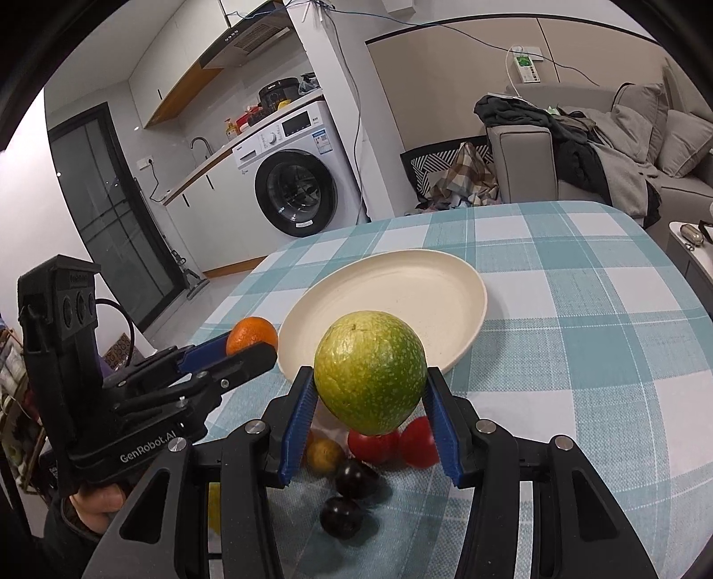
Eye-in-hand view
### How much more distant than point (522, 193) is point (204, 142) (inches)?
39.0

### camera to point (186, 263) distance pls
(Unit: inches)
80.3

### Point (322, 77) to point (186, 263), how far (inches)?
77.1

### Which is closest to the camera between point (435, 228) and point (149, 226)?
point (435, 228)

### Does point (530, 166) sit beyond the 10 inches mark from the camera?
yes

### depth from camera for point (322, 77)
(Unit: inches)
33.6

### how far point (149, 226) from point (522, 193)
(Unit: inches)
101.0

